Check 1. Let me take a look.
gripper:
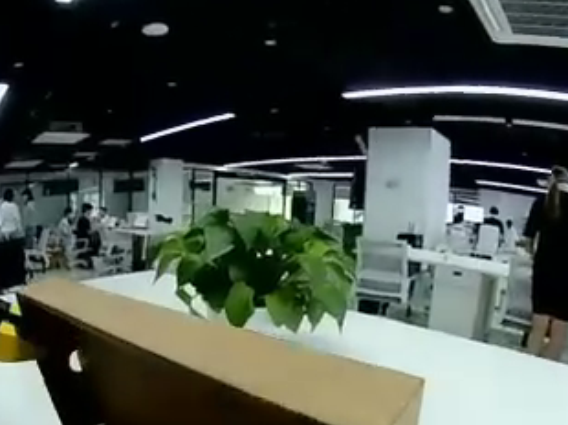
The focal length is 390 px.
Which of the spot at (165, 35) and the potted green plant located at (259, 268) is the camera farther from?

the spot at (165, 35)

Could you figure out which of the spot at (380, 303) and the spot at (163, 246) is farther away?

the spot at (380, 303)

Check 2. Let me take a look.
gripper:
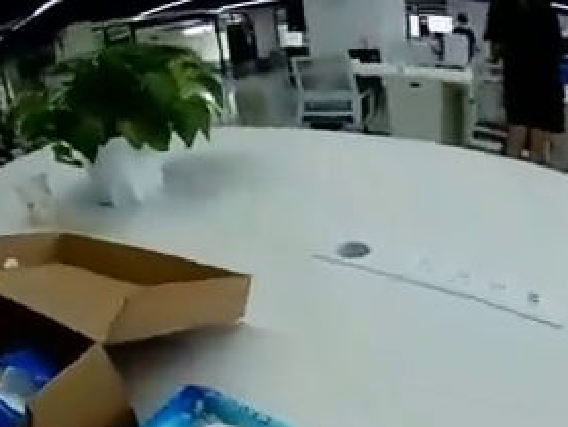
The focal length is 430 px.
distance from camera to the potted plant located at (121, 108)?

approximately 0.66 meters

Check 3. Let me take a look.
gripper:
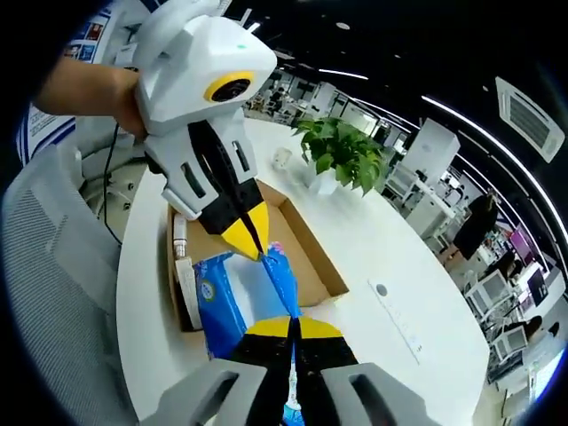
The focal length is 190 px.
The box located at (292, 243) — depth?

approximately 0.43 meters

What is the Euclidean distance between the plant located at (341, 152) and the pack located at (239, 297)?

approximately 0.57 meters

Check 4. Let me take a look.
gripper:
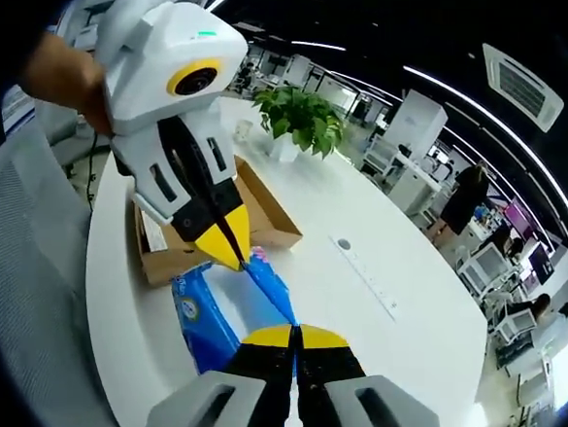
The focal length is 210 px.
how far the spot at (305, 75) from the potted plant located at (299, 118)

approximately 6.23 meters

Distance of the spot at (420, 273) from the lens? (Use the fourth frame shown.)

approximately 0.58 meters

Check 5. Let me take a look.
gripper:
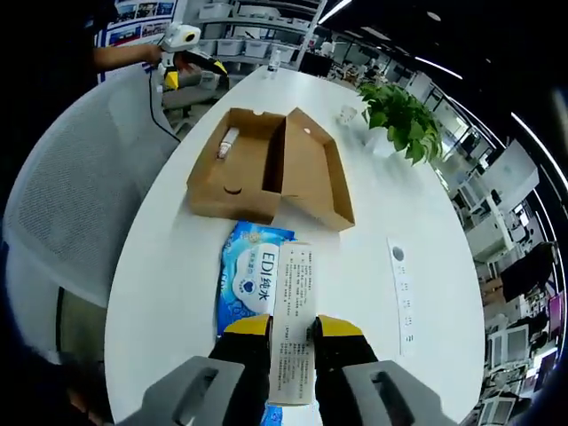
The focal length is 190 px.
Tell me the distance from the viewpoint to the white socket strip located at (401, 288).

approximately 0.37 meters

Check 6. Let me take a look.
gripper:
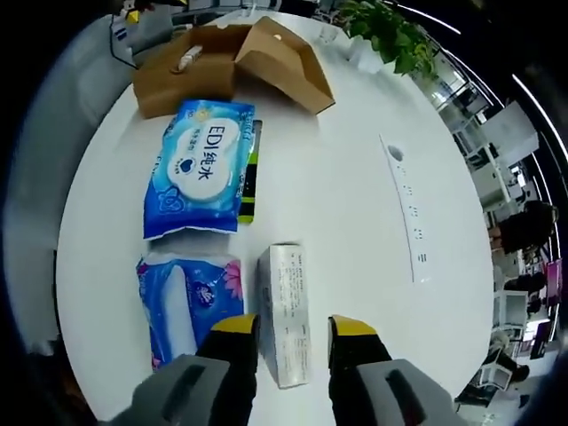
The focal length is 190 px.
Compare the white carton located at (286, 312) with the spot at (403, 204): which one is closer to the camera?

the white carton located at (286, 312)

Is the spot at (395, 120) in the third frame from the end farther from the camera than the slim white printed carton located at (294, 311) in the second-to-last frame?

yes

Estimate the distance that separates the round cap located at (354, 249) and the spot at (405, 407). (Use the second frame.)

approximately 0.24 meters

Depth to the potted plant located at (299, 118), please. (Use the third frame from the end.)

approximately 0.66 meters

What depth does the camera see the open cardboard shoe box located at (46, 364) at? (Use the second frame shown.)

approximately 0.27 meters

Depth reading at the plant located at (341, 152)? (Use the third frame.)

approximately 0.57 meters

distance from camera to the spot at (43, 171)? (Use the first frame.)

approximately 5.62 meters

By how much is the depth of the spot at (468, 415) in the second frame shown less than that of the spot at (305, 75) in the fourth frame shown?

5.13 meters

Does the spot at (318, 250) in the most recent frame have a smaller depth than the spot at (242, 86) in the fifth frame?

yes

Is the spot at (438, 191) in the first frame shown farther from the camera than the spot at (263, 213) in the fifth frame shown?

yes

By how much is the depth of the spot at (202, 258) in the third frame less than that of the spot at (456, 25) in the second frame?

5.24 meters

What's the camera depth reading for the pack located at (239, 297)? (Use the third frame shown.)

approximately 0.14 meters

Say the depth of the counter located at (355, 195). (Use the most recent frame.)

approximately 0.25 meters

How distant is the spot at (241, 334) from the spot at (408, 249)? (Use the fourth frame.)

approximately 0.74 meters

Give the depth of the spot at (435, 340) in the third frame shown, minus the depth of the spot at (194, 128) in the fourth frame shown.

0.24 meters

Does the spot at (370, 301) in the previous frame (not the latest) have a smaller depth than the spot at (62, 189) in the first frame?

yes

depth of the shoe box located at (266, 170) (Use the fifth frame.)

approximately 0.43 meters

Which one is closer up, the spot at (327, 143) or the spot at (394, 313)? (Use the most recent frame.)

the spot at (394, 313)

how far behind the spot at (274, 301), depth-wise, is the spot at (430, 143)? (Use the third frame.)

approximately 3.65 meters

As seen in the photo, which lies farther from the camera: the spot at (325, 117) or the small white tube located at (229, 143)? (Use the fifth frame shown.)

the spot at (325, 117)

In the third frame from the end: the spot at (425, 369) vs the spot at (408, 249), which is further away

the spot at (408, 249)

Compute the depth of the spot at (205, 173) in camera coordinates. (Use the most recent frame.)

approximately 0.17 meters

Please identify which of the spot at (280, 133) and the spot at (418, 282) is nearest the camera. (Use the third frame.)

the spot at (418, 282)

